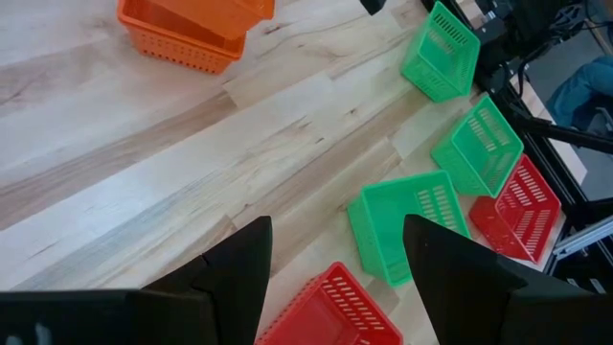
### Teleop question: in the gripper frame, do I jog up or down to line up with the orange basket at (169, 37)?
up

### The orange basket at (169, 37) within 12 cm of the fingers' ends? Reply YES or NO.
NO

